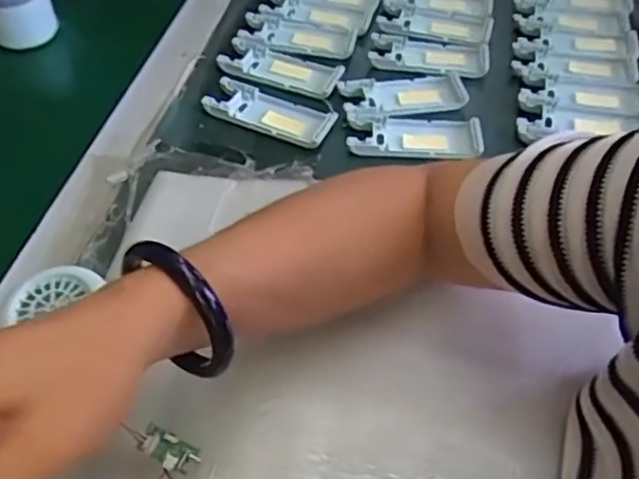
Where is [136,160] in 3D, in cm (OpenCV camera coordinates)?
(-13.6, -5.8, 47.1)

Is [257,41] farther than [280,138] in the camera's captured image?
Yes

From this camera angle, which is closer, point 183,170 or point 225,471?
point 225,471

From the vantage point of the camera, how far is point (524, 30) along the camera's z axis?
60.0 centimetres

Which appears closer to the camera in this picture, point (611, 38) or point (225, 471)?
point (225, 471)

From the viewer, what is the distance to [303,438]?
334 mm

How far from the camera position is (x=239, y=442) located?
0.327 meters

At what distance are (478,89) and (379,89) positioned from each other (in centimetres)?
9.0

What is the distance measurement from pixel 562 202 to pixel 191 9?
443 millimetres

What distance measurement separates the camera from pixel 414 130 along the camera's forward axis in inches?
20.21

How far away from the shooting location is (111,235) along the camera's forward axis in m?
0.421

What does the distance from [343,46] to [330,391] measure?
34.8 cm

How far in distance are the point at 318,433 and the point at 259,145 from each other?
0.814ft

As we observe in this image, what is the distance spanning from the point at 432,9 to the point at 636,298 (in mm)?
434

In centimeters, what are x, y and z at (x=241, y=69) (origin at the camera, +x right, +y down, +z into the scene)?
(-6.8, -14.7, 55.5)

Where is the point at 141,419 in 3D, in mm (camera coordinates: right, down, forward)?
(-89, 90, 314)

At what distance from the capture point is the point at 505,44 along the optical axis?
0.575 metres

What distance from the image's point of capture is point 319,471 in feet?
1.071

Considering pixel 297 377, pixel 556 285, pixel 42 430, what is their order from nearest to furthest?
1. pixel 42 430
2. pixel 556 285
3. pixel 297 377

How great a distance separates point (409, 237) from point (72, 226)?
23.2cm

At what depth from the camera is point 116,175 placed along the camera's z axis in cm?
46.4

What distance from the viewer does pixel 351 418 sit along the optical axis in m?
0.340

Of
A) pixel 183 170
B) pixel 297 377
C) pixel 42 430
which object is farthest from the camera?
pixel 183 170
